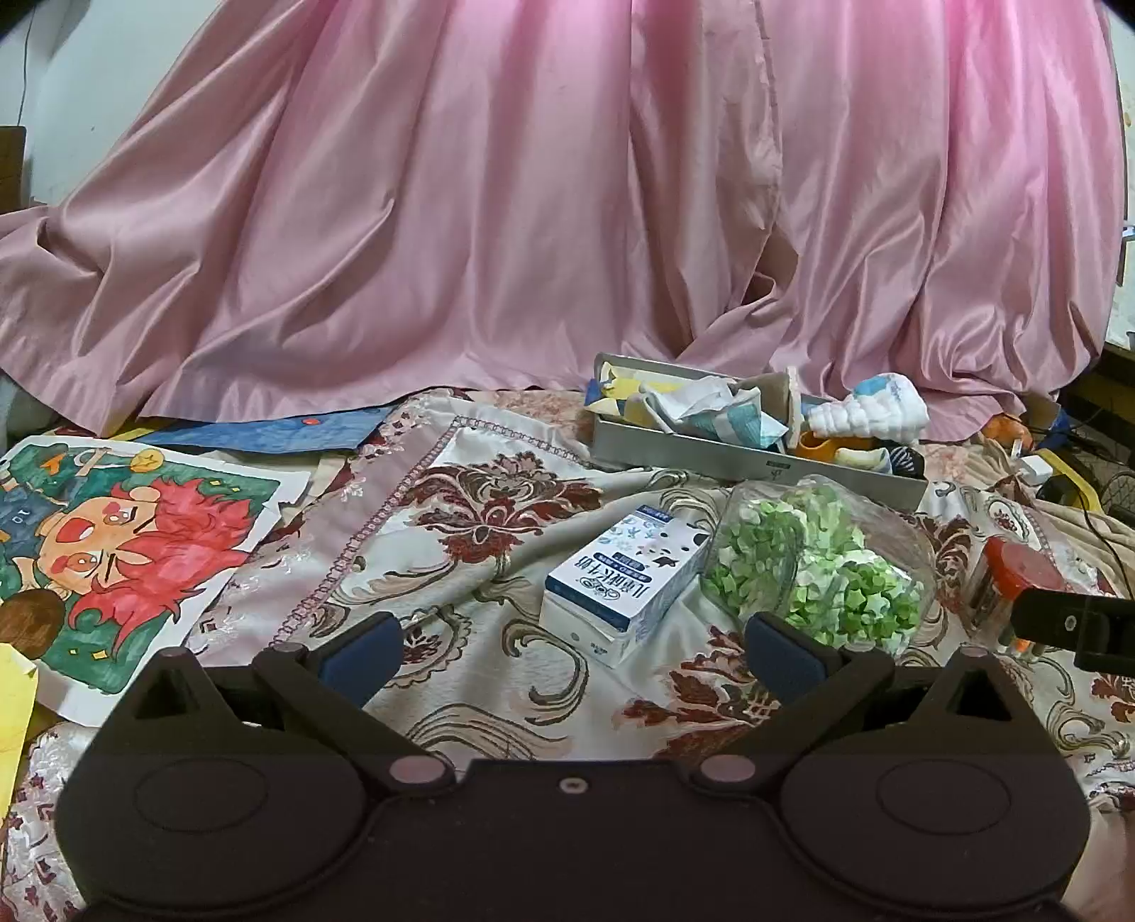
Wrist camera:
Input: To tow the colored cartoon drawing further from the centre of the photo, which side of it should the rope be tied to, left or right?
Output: Left.
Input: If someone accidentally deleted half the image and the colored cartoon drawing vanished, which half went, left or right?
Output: Left.
